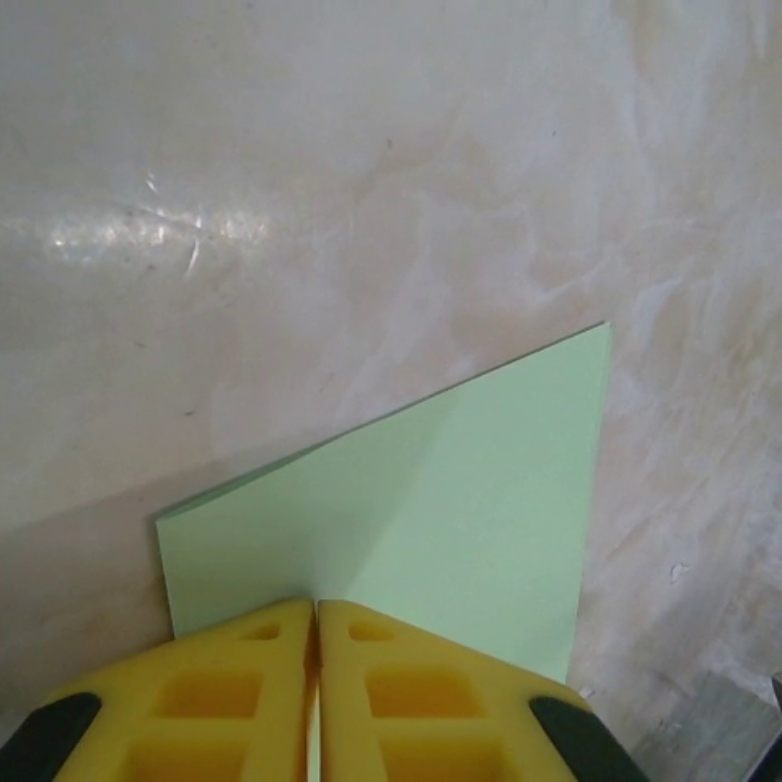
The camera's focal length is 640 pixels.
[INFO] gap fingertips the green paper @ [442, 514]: 2.9 cm
